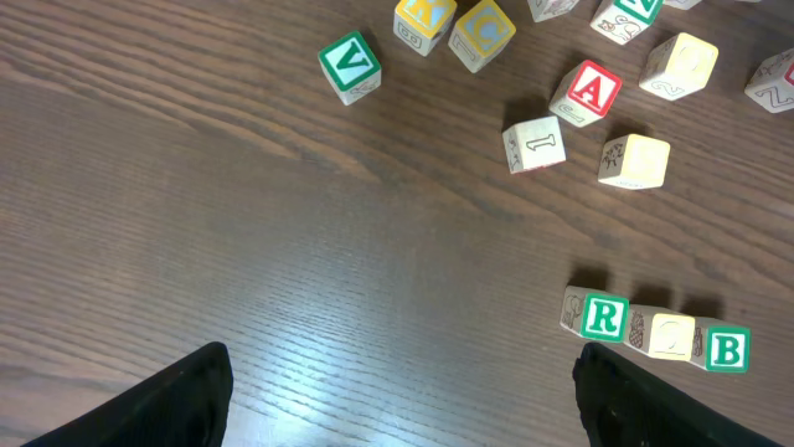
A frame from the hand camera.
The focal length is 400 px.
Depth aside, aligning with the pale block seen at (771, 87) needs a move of 262 millimeters right and 35 millimeters up.
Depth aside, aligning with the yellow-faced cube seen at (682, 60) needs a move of 188 millimeters right and 53 millimeters up.
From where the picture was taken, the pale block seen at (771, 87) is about 281 millimeters away.
